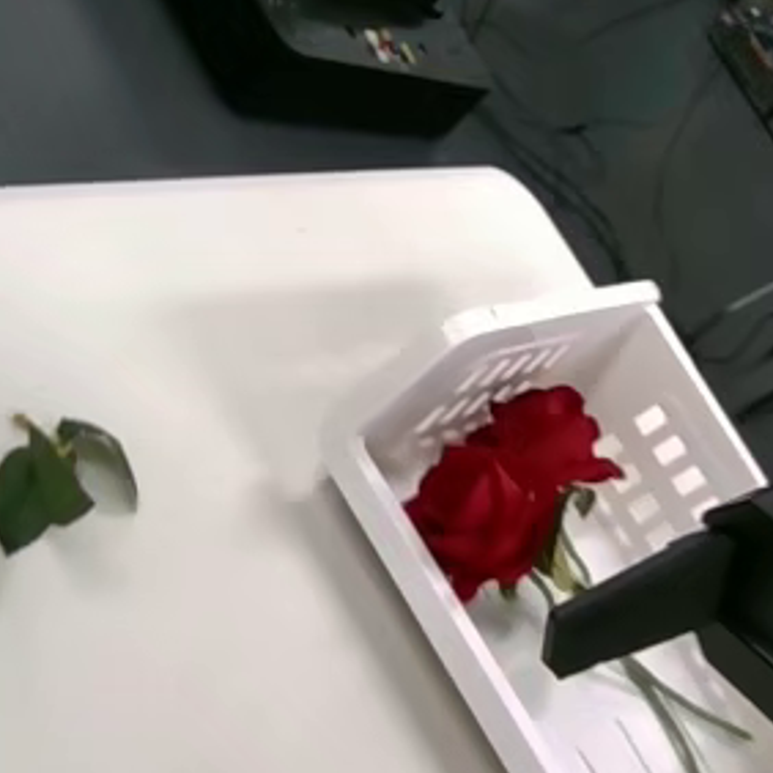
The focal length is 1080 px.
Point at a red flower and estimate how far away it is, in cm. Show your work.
Position in the image: (472, 516)
Edges: (420, 487), (534, 564)
Apparent span = sqrt((534 - 420)^2 + (564 - 487)^2) = 138 px
True span: about 7.5 cm
Depth = focal length * true span / apparent span = 1080 * 7.5 / 138 = 58.7 cm
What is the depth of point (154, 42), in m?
2.001
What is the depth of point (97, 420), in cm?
51.6
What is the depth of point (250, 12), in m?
1.942
